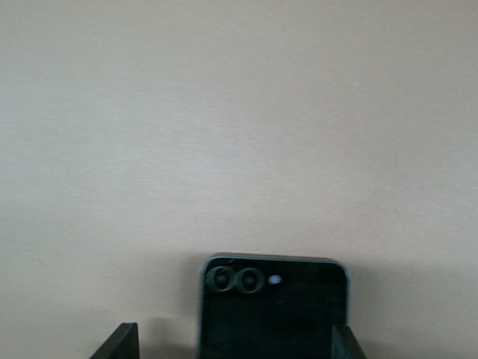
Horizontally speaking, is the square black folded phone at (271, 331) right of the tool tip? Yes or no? Yes
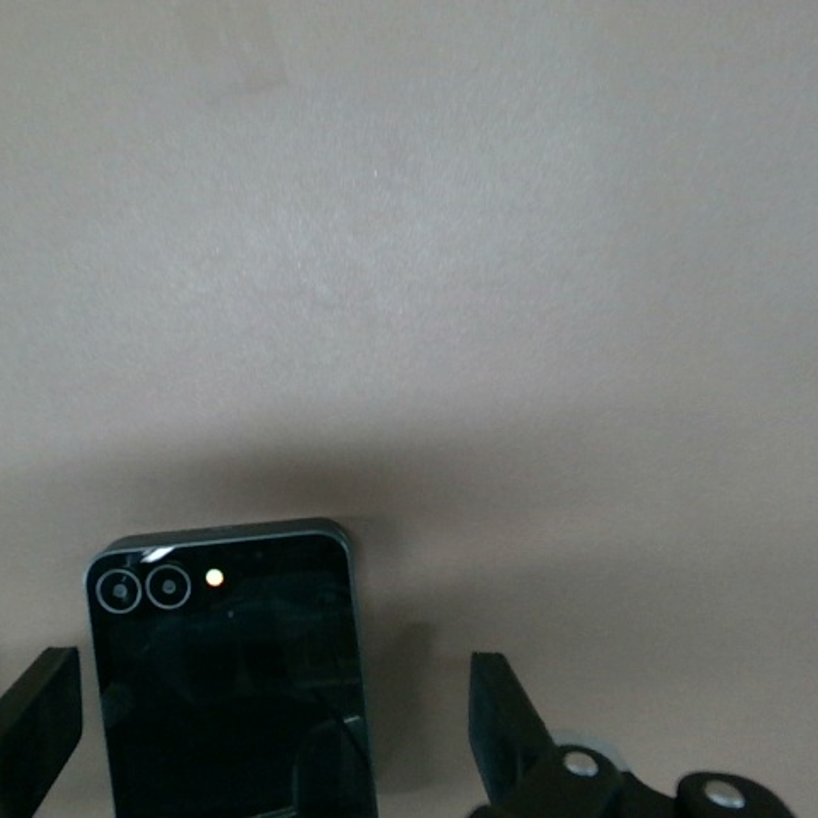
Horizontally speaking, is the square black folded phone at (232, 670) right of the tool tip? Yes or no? No
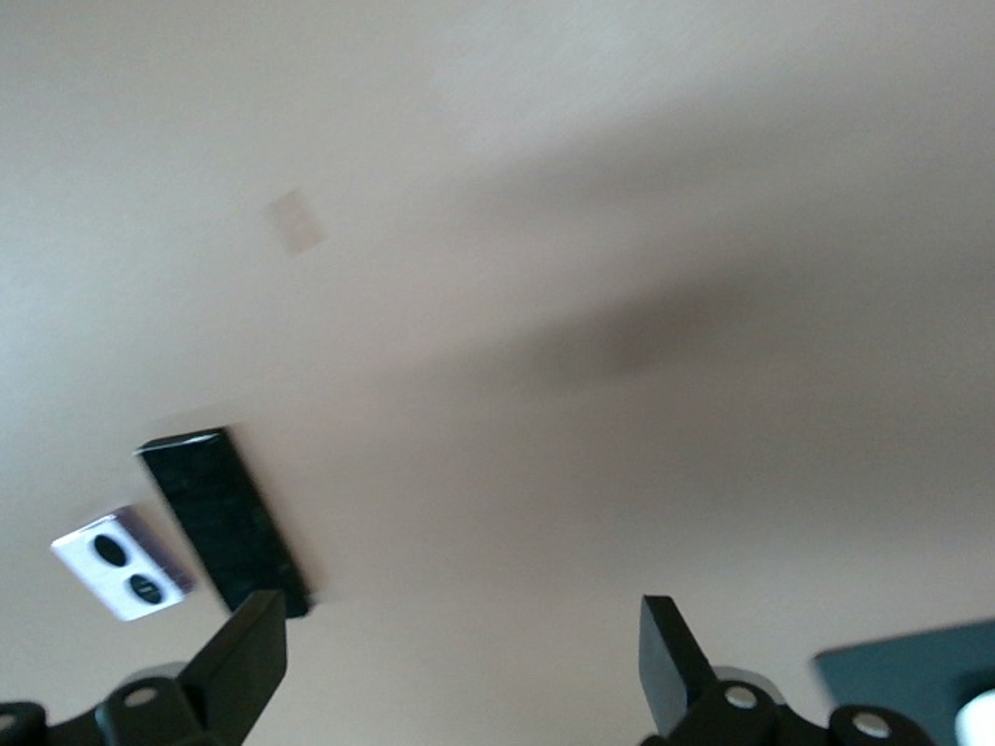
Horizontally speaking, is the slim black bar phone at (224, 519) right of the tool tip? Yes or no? No
